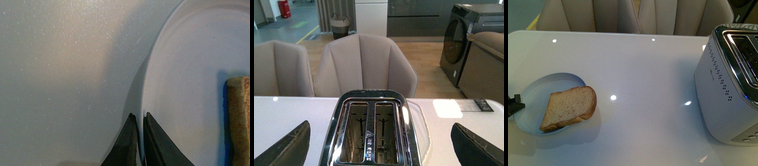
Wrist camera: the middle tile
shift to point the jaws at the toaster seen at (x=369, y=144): left 0.003 m and down 0.140 m
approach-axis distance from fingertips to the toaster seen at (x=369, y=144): 0.113 m
